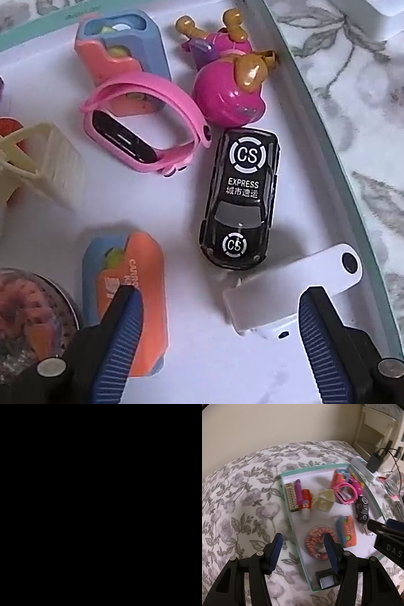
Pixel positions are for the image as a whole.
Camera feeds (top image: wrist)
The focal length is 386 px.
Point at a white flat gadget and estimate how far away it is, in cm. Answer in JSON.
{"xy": [286, 291], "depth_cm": 15.1}
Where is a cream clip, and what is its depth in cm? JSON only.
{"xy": [36, 166], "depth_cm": 16.9}
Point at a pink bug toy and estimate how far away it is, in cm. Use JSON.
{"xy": [230, 85], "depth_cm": 18.8}
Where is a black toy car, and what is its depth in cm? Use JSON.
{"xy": [239, 197], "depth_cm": 18.0}
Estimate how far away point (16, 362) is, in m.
0.159
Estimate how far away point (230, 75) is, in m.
0.189
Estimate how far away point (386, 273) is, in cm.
19.2
